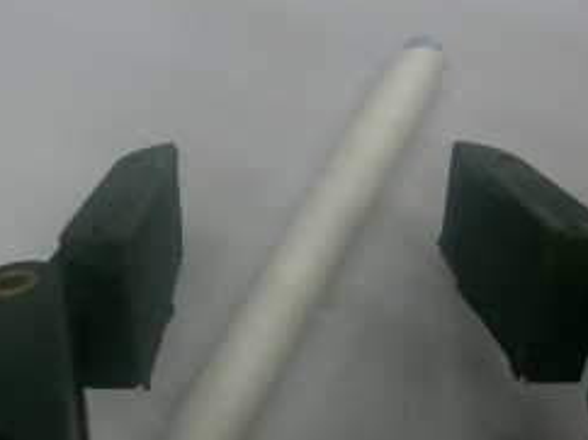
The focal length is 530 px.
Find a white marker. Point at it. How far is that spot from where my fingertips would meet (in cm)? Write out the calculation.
Where the fingertips would meet: pixel (318, 217), depth ≈ 11.2 cm
White marker: pixel (229, 395), depth ≈ 8.6 cm
Ahead = object depth − fingertip depth = 8.6 − 11.2 = -2.6 cm
Right of the fingertips ≈ -1.6 cm
Down from the fingertips ≈ 2.7 cm
Total distance = √(ahead² + right² + down²) = √((-2.6)² + (-1.6)² + 2.7²) = 4.1 cm
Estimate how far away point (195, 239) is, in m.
0.110
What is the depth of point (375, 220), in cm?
11.4
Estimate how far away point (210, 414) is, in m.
0.085
